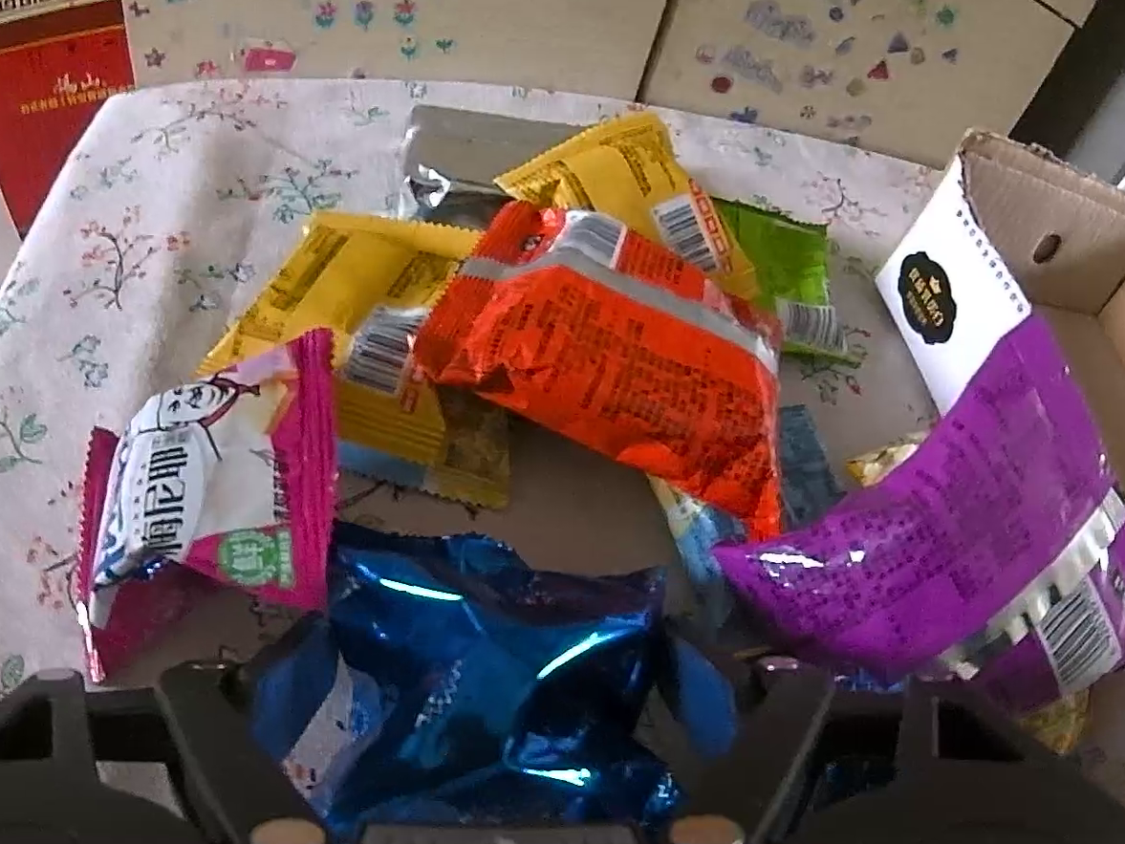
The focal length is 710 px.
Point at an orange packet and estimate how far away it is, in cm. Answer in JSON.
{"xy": [572, 320], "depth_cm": 17.0}
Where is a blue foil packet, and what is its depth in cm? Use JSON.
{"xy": [460, 683], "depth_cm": 11.6}
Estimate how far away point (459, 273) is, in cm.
19.2
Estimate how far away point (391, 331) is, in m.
0.18
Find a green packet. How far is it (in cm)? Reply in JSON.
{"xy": [789, 251], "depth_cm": 25.2}
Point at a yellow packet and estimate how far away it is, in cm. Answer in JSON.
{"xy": [364, 277], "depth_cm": 18.7}
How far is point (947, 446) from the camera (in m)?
0.13
